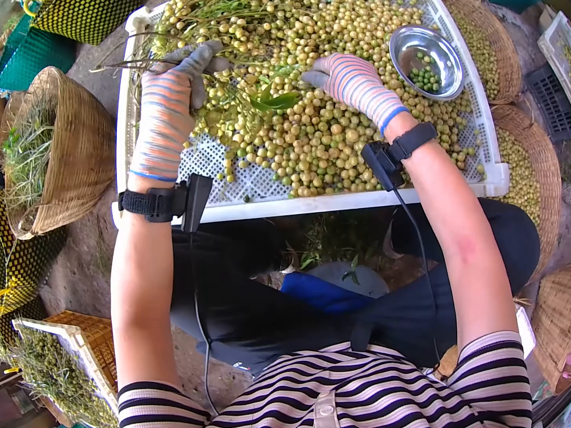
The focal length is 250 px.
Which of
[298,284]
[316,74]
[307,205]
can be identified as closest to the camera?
[316,74]

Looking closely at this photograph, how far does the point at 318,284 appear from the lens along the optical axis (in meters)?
0.54

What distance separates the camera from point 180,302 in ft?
1.03

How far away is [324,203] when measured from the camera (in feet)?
1.29

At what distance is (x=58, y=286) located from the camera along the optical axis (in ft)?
2.93

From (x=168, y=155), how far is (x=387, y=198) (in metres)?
0.34

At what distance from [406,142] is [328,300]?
0.40 m

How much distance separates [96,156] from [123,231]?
0.61 metres

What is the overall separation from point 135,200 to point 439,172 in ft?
1.07

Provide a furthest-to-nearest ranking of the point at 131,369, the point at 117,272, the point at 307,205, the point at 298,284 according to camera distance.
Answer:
the point at 298,284 → the point at 307,205 → the point at 117,272 → the point at 131,369

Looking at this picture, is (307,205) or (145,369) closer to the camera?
(145,369)

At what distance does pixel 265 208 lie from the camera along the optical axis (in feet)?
1.33

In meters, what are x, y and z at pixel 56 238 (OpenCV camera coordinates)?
(-1.072, 0.114, 0.774)

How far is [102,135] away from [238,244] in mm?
589

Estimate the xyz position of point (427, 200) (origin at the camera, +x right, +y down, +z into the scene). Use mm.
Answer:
(174, -17, 264)

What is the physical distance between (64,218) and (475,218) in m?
1.00

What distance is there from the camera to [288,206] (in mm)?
402

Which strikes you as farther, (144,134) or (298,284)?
(298,284)

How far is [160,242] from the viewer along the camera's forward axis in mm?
240

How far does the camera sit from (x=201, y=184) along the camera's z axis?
272 millimetres

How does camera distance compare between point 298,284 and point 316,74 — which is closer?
point 316,74

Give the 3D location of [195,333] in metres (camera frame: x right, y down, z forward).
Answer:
(-0.134, 0.183, 0.324)

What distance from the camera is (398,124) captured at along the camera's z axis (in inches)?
10.11
